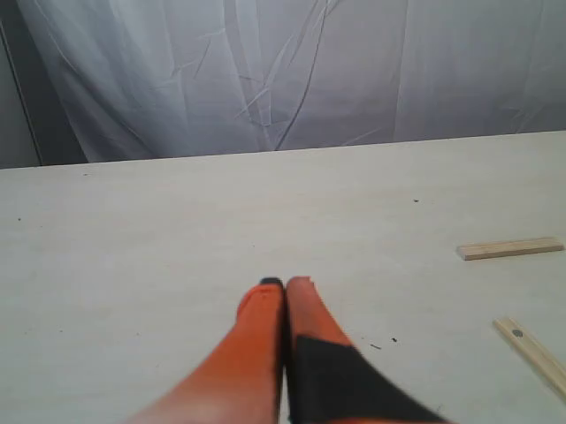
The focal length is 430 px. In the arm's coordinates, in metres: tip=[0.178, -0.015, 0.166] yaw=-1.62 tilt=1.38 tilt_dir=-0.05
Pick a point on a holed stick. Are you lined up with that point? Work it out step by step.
Holed stick: at (532, 349)
Going straight down, the gripper lands: below the picture
Error right in the picture ≈ 0.196 m
Error up in the picture ≈ 0.145 m
Picture right, in the arm's axes = (cos(yaw), sin(yaw)) = (cos(-1.62), sin(-1.62)) = (-0.049, -0.999)
Picture up, in the arm's axes = (-sin(yaw), cos(yaw)) = (0.999, -0.049)
Move = error right × picture right + error up × picture up = 0.196 × (-0.049, -0.999) + 0.145 × (0.999, -0.049) = (0.135, -0.203) m
Target = tip + move = (0.178, -0.015) + (0.135, -0.203) = (0.313, -0.218) m
Distance to move = √(0.135² + (-0.203)²) = 0.244 m
Lined up (within 0.02 m)? 0.244 ≥ 0.02, so no
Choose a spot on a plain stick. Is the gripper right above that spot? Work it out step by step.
Plain stick: at (510, 249)
Going straight down, the gripper lands: below the picture
Error right in the picture ≈ 0.236 m
Error up in the picture ≈ 0.272 m
Picture right, in the arm's axes = (cos(yaw), sin(yaw)) = (cos(-1.62), sin(-1.62)) = (-0.049, -0.999)
Picture up, in the arm's axes = (-sin(yaw), cos(yaw)) = (0.999, -0.049)
Move = error right × picture right + error up × picture up = 0.236 × (-0.049, -0.999) + 0.272 × (0.999, -0.049) = (0.260, -0.249) m
Target = tip + move = (0.178, -0.015) + (0.260, -0.249) = (0.438, -0.264) m
Distance to move = √(0.260² + (-0.249)²) = 0.360 m
Lined up (within 0.02 m)? 0.360 ≥ 0.02, so no
